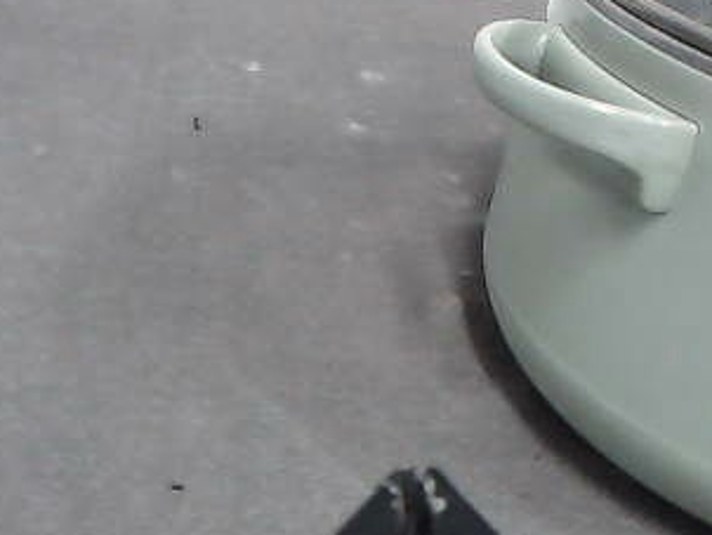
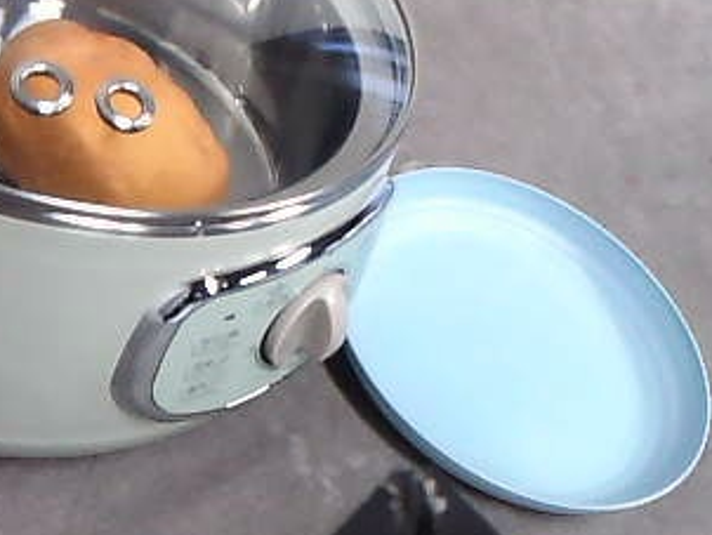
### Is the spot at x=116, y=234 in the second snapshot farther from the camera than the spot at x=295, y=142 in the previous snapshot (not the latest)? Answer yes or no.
No

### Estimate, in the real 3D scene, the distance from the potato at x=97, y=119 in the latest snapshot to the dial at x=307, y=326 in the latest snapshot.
9.8 cm

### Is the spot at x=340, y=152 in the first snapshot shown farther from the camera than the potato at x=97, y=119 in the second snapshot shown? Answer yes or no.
Yes

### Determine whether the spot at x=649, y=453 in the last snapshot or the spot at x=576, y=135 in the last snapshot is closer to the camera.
The spot at x=649, y=453 in the last snapshot

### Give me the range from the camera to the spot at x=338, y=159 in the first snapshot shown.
49.5 cm

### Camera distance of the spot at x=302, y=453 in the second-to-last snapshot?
31.9 cm

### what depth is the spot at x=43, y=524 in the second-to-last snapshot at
28.4 cm

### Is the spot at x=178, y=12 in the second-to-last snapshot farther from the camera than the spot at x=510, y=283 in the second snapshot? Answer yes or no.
Yes

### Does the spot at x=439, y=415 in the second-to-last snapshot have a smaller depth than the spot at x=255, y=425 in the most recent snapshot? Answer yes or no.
Yes

